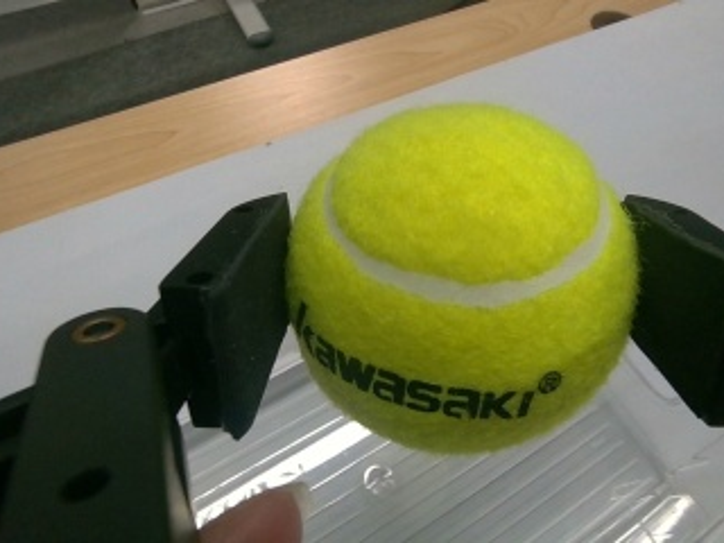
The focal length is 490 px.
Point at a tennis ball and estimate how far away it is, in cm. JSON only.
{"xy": [460, 265], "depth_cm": 8.0}
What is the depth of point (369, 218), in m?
0.09
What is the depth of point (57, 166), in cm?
34.6
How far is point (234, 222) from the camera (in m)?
0.09
